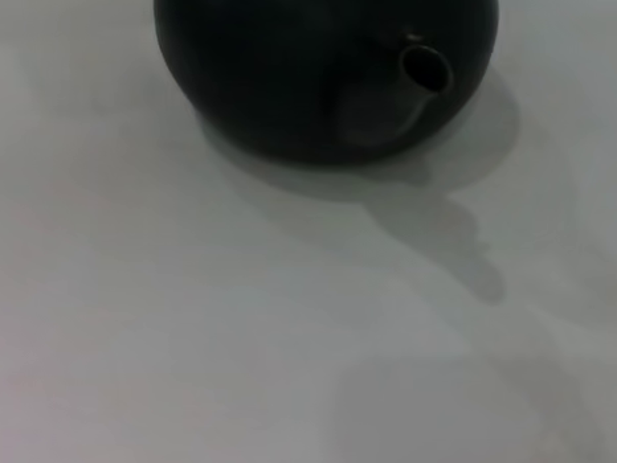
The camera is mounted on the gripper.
point (303, 155) depth (from camera) (inches): 11.1
point (489, 90)-point (364, 344) closer to camera: point (364, 344)
extra camera distance point (499, 41) compared to point (494, 296) (inches): 4.2
measured depth of point (315, 327) (inches): 10.1
point (287, 398) depth value (inches): 9.4
